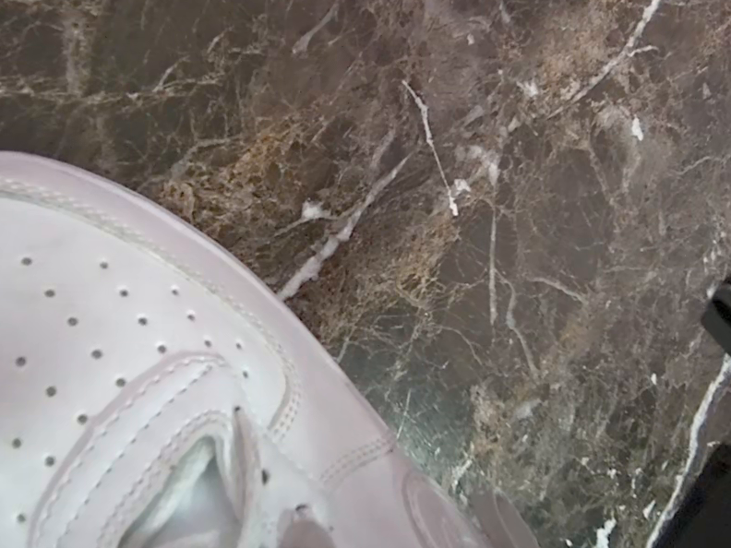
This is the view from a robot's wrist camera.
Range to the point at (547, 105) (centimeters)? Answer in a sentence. The distance between the lens and the point at (547, 105) is 28.8 centimetres.
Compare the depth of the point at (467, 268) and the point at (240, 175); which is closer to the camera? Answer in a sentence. Of the two, the point at (467, 268) and the point at (240, 175), the one nearest the camera is the point at (240, 175).
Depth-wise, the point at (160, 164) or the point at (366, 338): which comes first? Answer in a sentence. Of the two, the point at (160, 164) and the point at (366, 338), the one nearest the camera is the point at (160, 164).
